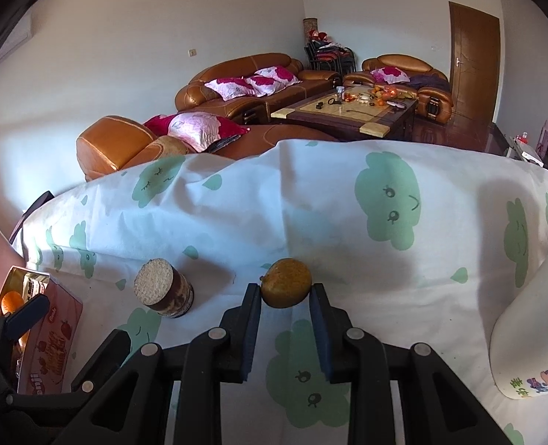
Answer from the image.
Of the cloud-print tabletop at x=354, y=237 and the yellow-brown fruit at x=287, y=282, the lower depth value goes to the yellow-brown fruit.
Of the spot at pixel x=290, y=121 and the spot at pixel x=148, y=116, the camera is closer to the spot at pixel x=290, y=121.
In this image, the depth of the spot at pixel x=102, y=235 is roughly 164 millimetres.
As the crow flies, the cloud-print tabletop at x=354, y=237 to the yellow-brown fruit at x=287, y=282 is 51 millimetres.
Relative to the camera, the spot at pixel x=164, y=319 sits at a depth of 140 millimetres.
